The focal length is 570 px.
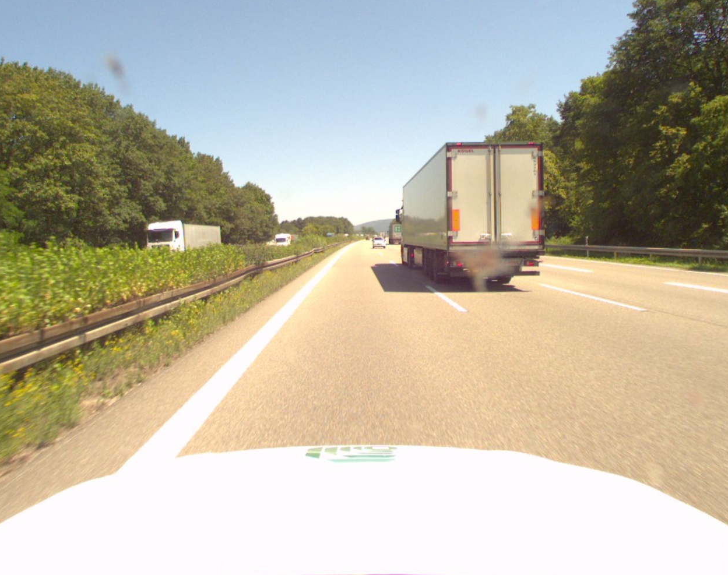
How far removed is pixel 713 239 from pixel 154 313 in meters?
40.9

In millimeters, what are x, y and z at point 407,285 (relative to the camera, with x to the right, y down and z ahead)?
(1317, -117, 17746)

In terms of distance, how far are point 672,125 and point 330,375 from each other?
37.3m

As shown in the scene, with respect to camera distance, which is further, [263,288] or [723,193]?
[723,193]

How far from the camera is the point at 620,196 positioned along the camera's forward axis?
140 ft

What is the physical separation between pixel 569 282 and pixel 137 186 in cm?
6292

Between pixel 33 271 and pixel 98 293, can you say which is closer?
pixel 33 271

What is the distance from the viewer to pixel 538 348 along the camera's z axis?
769 centimetres

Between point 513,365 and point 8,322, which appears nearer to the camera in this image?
point 8,322

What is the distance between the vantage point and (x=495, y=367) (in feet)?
21.9

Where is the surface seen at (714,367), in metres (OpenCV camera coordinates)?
(3.89, 0.86, 6.58)

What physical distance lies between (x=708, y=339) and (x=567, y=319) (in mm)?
2473

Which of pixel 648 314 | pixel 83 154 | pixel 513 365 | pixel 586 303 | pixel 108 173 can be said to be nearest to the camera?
pixel 513 365

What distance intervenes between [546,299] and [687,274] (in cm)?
1013

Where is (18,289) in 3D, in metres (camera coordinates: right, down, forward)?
(-3.13, 0.01, 5.01)

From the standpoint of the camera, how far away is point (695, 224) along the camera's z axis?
36.8 m

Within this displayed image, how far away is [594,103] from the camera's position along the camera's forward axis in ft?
162

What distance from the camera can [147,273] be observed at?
7.79 meters

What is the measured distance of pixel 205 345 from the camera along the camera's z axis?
26.4ft

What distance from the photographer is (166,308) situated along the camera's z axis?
8720 mm

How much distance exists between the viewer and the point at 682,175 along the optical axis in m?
32.1

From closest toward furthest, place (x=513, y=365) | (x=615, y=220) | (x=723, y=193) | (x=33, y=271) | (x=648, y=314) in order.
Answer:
1. (x=33, y=271)
2. (x=513, y=365)
3. (x=648, y=314)
4. (x=723, y=193)
5. (x=615, y=220)

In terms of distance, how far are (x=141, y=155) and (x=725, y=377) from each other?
229 feet
